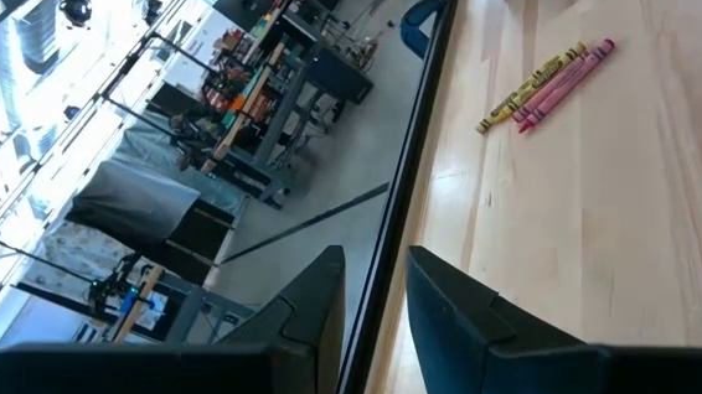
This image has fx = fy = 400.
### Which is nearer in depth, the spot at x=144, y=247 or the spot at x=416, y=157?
spot at x=416, y=157

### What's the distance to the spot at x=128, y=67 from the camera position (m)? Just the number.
3.47

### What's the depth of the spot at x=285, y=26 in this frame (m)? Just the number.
3.42

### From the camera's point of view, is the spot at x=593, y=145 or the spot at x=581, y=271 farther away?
spot at x=593, y=145

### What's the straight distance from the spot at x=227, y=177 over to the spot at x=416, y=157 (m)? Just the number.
3.10

